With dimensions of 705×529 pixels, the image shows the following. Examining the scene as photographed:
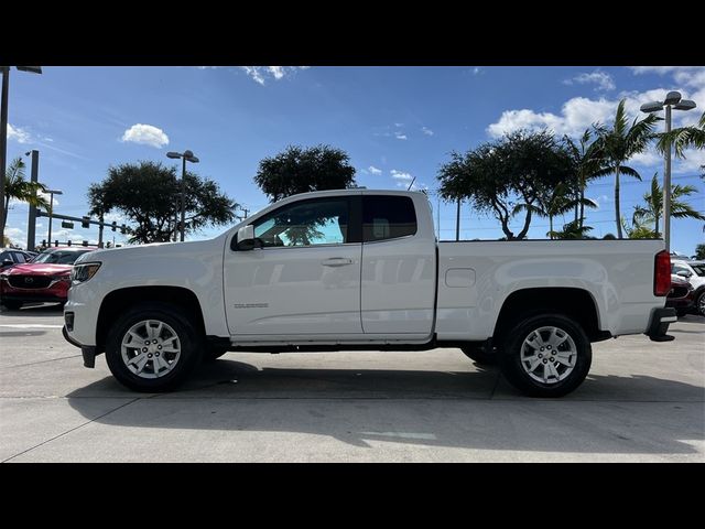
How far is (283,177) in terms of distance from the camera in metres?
24.6

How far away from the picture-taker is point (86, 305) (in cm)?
495

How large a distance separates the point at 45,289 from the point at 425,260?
11036 mm

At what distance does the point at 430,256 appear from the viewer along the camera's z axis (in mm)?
4898

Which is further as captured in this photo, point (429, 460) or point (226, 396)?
point (226, 396)

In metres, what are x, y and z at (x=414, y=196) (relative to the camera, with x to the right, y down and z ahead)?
(0.69, -0.76, 5.24)

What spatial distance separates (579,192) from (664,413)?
21.1 meters

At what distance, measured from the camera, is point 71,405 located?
4.69 meters

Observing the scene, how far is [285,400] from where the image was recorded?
16.0ft

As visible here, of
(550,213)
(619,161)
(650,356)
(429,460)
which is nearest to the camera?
(429,460)

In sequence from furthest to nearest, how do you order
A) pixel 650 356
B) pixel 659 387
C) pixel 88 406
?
pixel 650 356, pixel 659 387, pixel 88 406

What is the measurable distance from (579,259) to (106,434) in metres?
4.71

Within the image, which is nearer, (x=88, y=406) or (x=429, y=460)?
(x=429, y=460)

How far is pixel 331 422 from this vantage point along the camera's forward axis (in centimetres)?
418

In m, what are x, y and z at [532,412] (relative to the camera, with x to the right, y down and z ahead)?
(1.72, 1.41, 4.49)

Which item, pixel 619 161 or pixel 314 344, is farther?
pixel 619 161

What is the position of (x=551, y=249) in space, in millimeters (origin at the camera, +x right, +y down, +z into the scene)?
(2071, -155, 4898)

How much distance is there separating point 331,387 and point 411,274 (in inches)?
65.2

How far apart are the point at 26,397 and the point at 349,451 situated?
3.69 meters

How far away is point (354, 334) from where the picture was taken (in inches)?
194

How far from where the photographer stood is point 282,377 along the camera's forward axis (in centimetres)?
589

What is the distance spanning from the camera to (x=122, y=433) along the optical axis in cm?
386

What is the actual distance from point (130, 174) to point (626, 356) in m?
35.6
